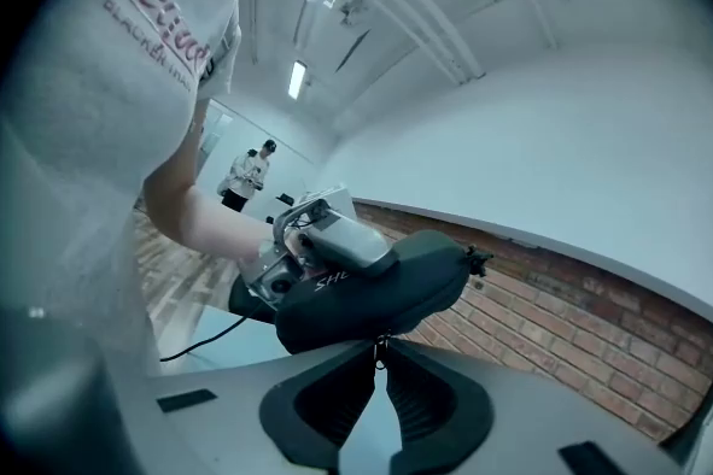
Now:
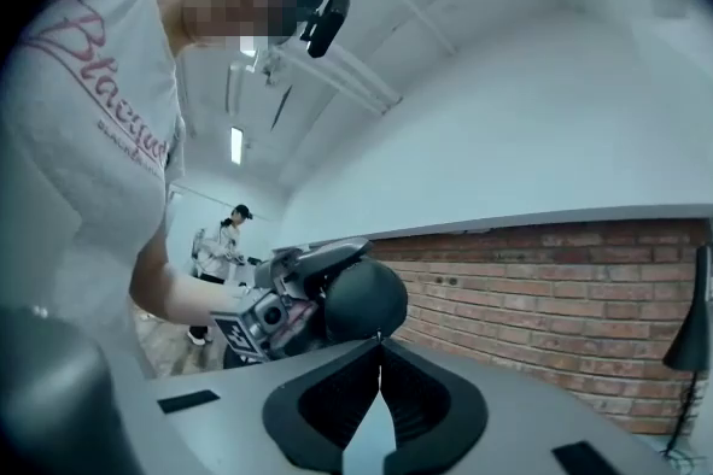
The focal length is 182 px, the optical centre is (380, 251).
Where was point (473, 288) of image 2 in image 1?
[496, 301]
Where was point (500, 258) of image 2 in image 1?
[535, 282]
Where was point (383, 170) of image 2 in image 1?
[443, 144]
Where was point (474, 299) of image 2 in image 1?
[493, 312]
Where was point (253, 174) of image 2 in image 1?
[307, 112]
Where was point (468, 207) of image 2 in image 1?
[524, 217]
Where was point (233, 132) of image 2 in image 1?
[296, 65]
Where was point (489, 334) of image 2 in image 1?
[493, 352]
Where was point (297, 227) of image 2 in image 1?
[338, 176]
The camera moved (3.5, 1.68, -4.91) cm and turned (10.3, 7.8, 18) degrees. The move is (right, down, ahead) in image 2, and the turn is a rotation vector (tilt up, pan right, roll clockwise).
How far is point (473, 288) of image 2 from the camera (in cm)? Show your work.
Same point in image 1: (496, 301)
Lens distortion: too large to triangulate
Depth ≈ 70.8 cm
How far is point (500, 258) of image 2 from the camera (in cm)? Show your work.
Same point in image 1: (535, 282)
Lens distortion: too large to triangulate
Depth ≈ 66.3 cm
